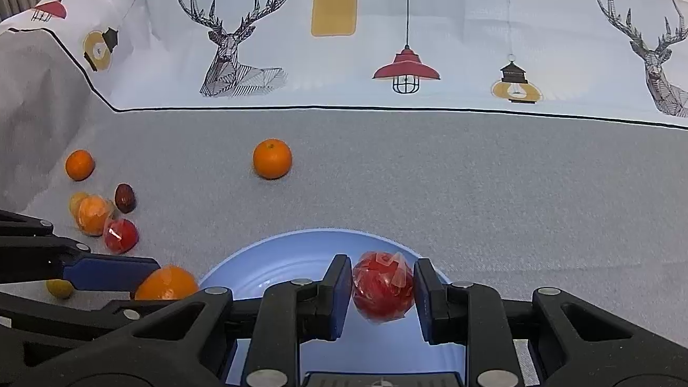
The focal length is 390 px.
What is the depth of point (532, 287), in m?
0.269
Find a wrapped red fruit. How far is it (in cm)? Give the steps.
Pixel: (383, 287)
Endpoints: (383, 252), (383, 322)
Size in the image = 322 - 252 = 70 px
Physical size ~ 2.7 cm
Distance from the camera = focal length * physical size / size in the image = 390 * 2.7 / 70 = 15.0 cm
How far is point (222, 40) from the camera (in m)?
0.516
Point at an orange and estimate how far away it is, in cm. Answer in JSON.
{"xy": [167, 285], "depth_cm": 16.4}
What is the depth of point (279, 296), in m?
0.089
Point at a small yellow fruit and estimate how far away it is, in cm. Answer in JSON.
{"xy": [59, 287], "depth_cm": 24.2}
